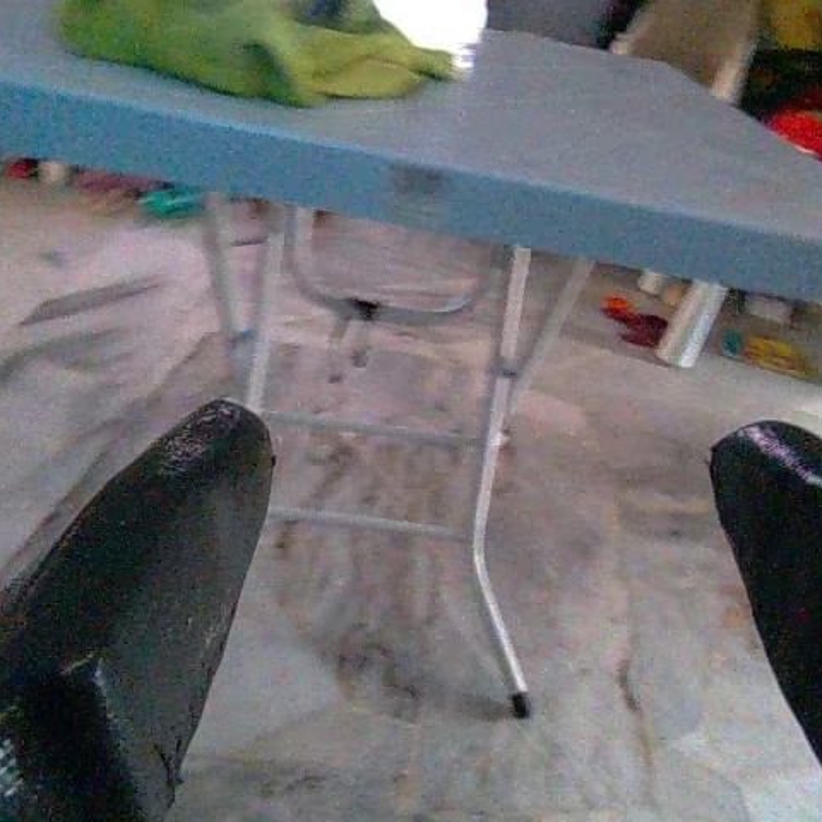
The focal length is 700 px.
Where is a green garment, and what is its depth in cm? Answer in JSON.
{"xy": [295, 52], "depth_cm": 40.4}
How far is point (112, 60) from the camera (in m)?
0.428
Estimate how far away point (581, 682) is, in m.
0.975
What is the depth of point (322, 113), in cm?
41.6
